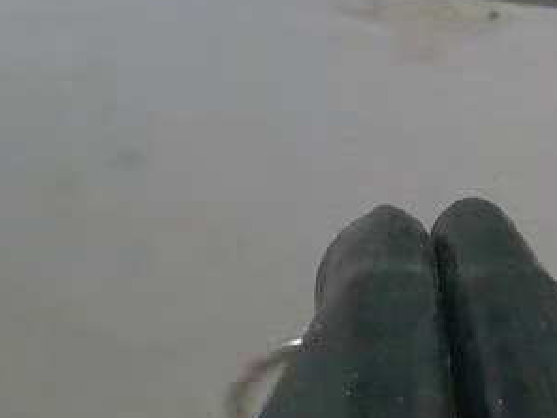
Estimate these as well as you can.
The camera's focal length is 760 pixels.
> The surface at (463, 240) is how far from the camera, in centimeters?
8.4 cm, roughly.
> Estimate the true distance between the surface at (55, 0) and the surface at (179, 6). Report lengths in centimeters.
~10.8 cm
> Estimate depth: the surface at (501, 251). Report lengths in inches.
The surface at (501, 251) sits about 3.1 in away.
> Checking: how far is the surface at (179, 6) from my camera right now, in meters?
0.548 m.
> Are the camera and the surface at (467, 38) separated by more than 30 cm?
Yes.
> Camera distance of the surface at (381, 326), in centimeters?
It's roughly 6.8 cm from the lens.
